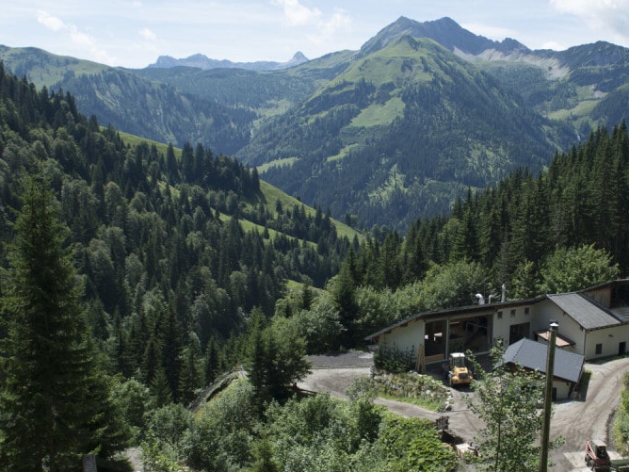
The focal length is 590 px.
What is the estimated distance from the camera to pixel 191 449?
1465 inches

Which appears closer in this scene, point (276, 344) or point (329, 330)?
point (276, 344)

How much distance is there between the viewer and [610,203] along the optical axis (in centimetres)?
7273

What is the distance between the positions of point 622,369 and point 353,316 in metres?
29.7

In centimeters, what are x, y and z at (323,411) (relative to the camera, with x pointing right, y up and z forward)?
(75, -1125, 3807)

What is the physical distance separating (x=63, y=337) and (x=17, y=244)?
3.93m

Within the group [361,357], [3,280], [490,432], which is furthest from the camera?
[361,357]

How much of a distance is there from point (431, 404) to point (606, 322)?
1979 centimetres

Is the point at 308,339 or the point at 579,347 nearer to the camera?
the point at 579,347

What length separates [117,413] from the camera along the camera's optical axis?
3509cm

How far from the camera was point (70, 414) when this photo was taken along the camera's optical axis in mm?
24645

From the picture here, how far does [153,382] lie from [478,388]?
71.4 meters

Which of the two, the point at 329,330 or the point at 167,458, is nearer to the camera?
the point at 167,458

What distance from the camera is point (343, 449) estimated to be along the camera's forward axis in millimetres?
32003

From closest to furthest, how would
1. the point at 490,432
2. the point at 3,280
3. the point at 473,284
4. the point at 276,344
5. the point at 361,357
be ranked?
the point at 490,432, the point at 3,280, the point at 276,344, the point at 361,357, the point at 473,284

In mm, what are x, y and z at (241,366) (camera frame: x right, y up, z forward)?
(-6990, -13301, 61624)

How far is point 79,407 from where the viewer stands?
24.8 m

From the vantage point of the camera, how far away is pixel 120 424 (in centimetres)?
3502

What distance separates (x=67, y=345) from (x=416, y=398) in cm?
2738

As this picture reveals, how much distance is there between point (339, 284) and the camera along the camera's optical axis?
68.9 m

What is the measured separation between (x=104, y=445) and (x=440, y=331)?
29.9m

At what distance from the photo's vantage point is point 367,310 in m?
66.1

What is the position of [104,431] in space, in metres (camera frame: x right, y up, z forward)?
(-10.36, -9.90, 31.89)
